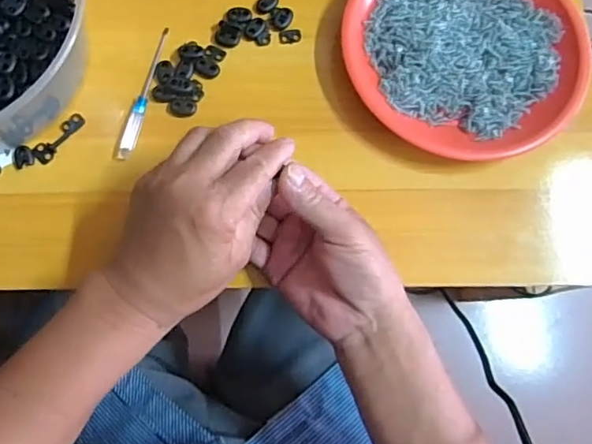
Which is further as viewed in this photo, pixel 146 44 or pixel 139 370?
pixel 139 370

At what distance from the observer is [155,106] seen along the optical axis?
0.438m

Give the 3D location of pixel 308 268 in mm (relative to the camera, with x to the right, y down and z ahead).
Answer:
(7, 30, 389)

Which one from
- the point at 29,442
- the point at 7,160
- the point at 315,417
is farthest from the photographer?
the point at 315,417

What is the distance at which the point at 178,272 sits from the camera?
329 mm

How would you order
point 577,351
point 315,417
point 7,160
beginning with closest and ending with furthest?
point 7,160 < point 315,417 < point 577,351

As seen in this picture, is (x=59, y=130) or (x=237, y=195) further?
(x=59, y=130)

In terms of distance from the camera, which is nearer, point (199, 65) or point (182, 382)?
point (199, 65)

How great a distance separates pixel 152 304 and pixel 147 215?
0.054m

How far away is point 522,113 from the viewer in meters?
0.456

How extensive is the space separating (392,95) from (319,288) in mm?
171

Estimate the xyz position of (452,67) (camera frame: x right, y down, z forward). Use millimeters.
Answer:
(126, -127, 445)

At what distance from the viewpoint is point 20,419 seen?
0.318 meters

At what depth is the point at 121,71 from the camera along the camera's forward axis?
436 mm

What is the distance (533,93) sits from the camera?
45.9 cm

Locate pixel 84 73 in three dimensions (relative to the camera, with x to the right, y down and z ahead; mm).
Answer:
(-178, -124, 430)

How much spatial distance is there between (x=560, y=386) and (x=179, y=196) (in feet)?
2.707

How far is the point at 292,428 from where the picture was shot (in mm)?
485

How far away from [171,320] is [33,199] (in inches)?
6.67

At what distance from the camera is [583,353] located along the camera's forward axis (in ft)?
3.077

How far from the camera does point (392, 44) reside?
449mm

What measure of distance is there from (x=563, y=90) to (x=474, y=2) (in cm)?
10.2

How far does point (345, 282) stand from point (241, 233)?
73 millimetres
